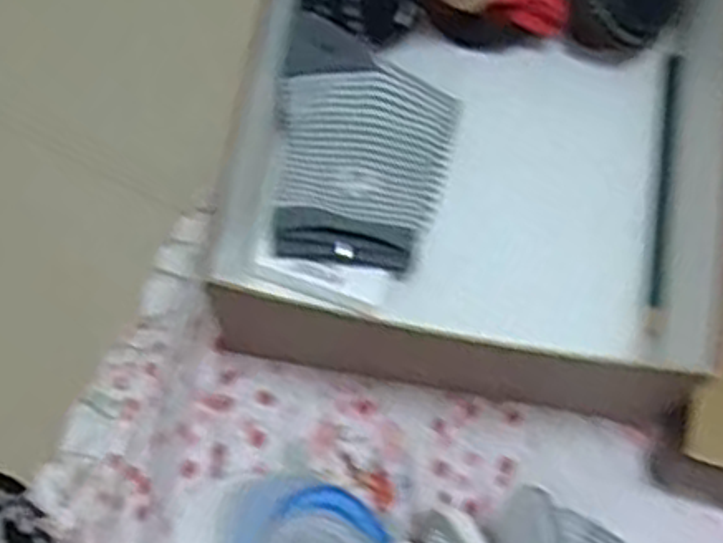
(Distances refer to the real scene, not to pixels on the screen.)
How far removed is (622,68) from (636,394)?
0.619 feet

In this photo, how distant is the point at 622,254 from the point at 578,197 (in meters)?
0.039

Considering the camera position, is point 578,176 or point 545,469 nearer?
point 545,469

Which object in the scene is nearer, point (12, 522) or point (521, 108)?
point (12, 522)

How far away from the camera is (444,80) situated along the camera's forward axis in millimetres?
565

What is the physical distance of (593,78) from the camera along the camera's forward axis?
0.578m

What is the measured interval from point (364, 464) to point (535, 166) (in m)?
0.184

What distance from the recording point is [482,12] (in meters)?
0.559

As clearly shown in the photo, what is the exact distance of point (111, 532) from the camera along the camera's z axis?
51.0 cm

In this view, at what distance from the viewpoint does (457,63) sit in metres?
0.570

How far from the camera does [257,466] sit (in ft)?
1.609

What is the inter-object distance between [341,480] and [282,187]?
0.500 feet

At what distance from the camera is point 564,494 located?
501 mm

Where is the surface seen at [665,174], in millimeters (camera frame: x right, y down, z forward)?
(163, -52, 556)

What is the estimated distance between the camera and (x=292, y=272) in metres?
0.523

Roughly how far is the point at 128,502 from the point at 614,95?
33.7 cm

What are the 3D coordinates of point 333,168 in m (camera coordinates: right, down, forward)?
(-0.014, -0.053, 0.533)

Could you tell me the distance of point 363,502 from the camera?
1.595 feet

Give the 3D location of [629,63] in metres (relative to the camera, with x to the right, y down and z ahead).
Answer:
(0.151, -0.117, 0.582)

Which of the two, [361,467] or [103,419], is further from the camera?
[103,419]

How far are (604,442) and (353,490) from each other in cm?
12.6
